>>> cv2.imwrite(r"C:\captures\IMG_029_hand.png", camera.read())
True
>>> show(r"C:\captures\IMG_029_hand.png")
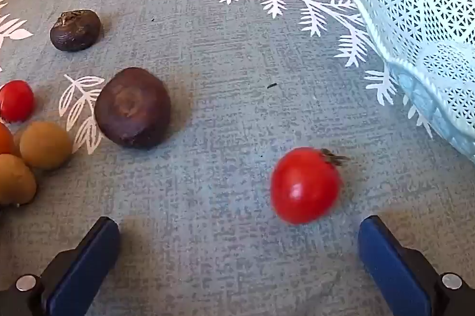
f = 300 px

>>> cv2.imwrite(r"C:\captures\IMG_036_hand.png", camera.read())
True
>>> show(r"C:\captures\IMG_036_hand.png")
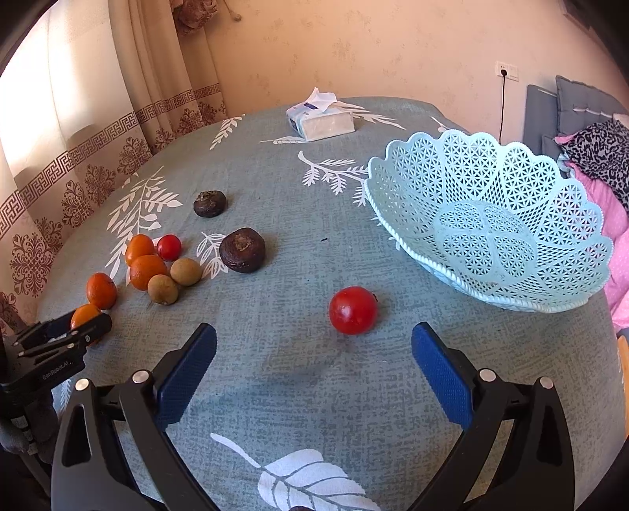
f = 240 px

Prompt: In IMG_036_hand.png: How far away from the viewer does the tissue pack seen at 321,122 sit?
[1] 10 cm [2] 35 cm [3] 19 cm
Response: [2] 35 cm

